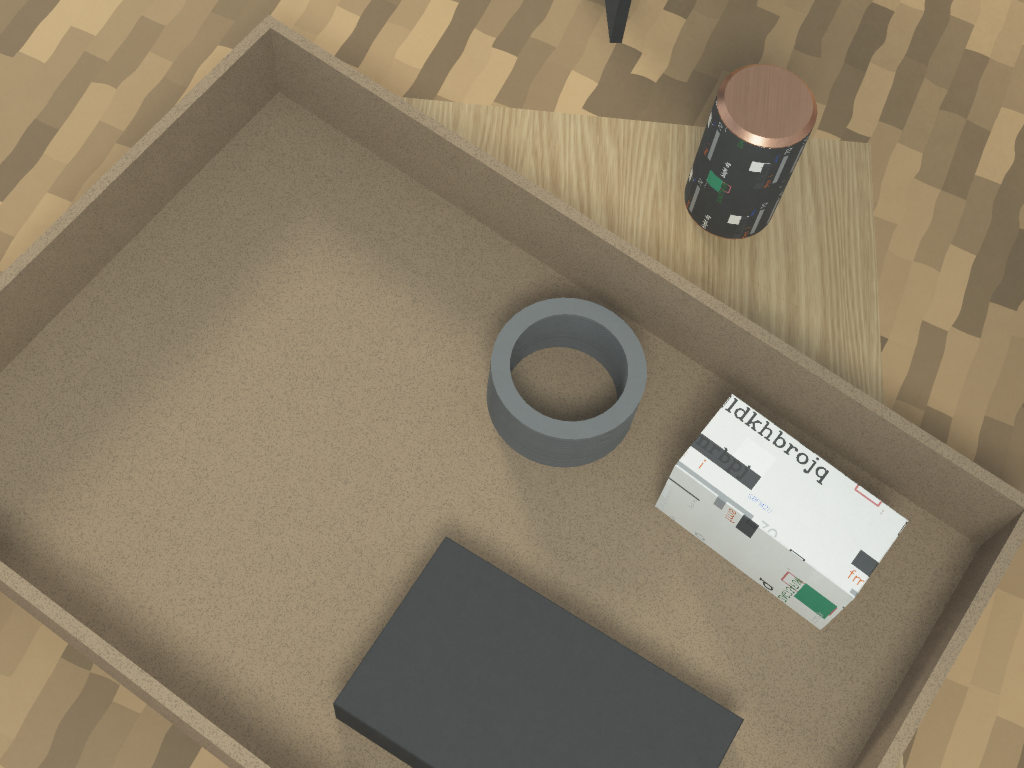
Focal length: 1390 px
the box at (779, 512) camera distance - 82.6 cm
larger camera distance the spot at (209, 350) or the spot at (536, 763) - the spot at (209, 350)
farther target (the spot at (901, 228), the spot at (371, 564)) - the spot at (901, 228)
